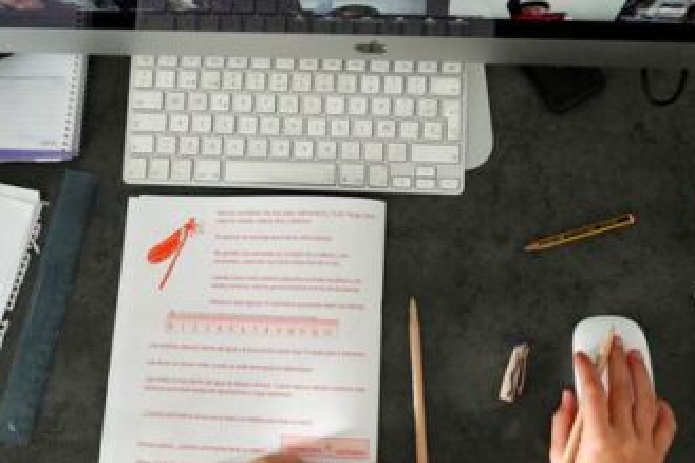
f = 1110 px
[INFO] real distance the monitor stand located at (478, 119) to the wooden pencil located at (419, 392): 23.2 cm
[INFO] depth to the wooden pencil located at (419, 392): 87.0 cm
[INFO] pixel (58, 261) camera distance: 92.1 cm
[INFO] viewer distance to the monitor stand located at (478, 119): 94.0 cm
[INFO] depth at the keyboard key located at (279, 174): 91.5 cm
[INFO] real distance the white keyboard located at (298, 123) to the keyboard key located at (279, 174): 4.5 cm
